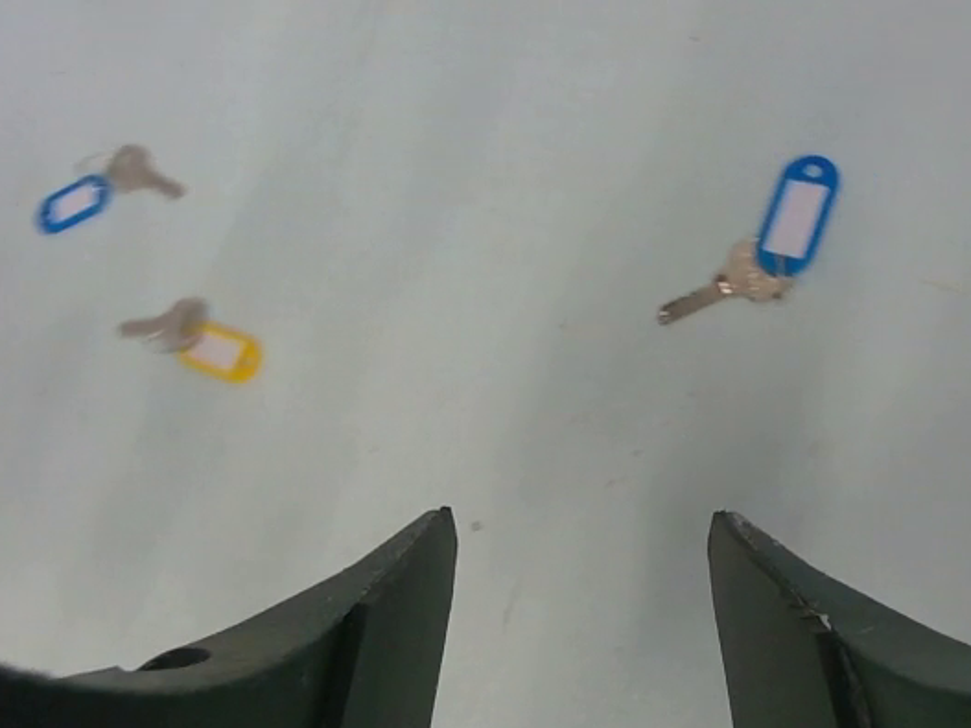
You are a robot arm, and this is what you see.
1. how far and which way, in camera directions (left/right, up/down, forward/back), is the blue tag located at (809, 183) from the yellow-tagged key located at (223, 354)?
Right: 253 mm, up: 55 mm, back: 67 mm.
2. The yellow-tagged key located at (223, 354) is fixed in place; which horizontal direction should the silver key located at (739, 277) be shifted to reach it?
Left.
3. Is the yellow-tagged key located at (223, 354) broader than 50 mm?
Nope.
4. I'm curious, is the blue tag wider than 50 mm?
Nope.
